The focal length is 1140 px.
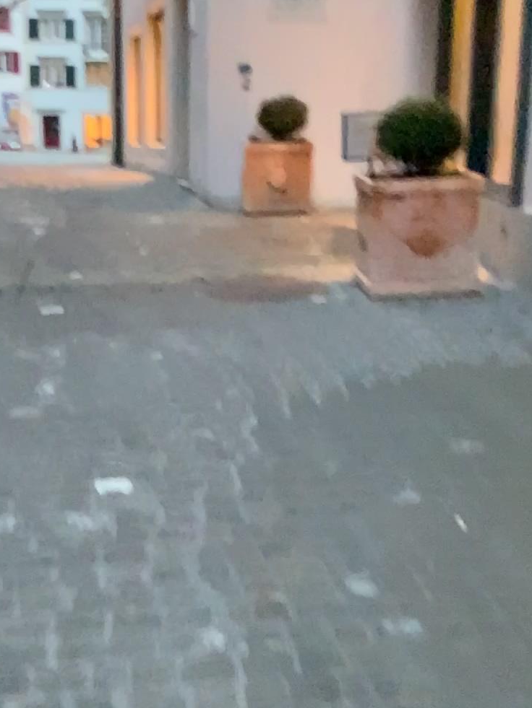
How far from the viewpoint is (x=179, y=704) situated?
6.95ft

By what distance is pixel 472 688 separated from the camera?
2180 millimetres

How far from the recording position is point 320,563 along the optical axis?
2696 mm

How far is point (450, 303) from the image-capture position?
195 inches

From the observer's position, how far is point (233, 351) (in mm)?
4308

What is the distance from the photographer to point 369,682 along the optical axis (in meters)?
2.19

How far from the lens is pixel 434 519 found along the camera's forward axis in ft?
9.59

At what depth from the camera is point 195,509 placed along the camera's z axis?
2.99 m

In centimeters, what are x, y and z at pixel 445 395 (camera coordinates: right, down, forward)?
(60, 14, 383)

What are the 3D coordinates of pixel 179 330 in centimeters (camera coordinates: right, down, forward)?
(-35, -9, 460)

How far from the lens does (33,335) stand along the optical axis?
4553mm
